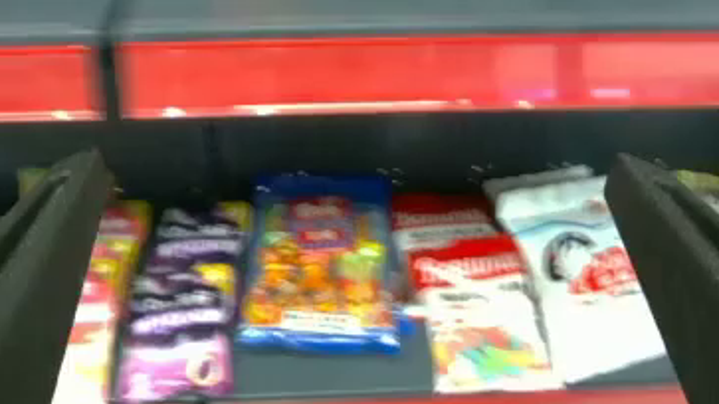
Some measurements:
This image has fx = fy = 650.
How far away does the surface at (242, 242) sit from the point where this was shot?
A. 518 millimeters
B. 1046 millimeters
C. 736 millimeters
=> C. 736 millimeters
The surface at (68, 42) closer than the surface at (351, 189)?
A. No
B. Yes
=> B. Yes
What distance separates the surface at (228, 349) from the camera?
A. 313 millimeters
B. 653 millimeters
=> B. 653 millimeters
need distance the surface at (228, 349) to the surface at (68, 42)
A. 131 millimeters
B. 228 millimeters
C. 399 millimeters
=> C. 399 millimeters
